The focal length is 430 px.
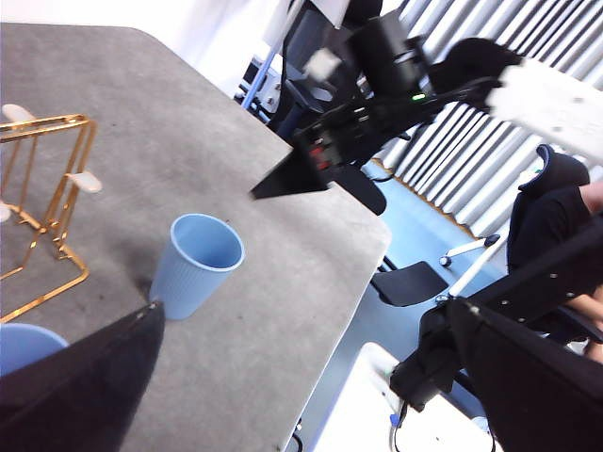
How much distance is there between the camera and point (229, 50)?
4.785 feet

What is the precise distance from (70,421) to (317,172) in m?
0.34

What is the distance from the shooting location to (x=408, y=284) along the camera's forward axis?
4.952ft

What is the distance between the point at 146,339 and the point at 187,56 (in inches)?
51.71

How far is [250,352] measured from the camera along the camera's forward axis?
520mm

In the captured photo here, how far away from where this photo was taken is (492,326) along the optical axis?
4.30 inches

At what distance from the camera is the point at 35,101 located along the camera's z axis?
63.7cm

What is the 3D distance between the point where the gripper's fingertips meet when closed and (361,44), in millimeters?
306

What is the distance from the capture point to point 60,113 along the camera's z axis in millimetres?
648

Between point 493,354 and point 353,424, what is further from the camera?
point 353,424

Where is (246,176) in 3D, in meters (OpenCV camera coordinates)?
(-0.117, -0.095, 0.803)

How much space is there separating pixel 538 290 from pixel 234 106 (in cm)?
74.9

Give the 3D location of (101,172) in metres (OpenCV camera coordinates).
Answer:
(-0.292, -0.076, 0.606)

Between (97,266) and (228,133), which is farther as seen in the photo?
(228,133)

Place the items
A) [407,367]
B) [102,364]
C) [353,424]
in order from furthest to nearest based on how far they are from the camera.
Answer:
1. [407,367]
2. [353,424]
3. [102,364]

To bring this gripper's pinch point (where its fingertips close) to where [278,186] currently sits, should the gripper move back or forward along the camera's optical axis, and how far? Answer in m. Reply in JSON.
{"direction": "forward", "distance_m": 0.297}

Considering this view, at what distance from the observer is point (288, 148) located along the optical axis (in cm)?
99.0

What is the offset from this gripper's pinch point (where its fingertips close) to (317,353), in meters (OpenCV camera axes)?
(0.013, 0.145, 0.446)

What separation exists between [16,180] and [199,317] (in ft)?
0.91

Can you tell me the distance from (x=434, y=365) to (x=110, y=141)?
574mm

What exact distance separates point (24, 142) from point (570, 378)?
2.172ft

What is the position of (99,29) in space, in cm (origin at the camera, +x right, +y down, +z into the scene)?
(-44.1, -41.6, 90.6)

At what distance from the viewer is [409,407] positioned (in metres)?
0.60

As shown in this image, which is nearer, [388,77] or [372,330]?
[388,77]

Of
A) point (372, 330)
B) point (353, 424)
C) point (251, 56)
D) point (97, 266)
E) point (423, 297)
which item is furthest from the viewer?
point (372, 330)

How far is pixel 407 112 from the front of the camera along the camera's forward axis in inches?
15.22

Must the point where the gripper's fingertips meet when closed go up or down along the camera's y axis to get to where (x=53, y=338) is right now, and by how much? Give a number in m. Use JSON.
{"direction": "down", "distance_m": 0.053}
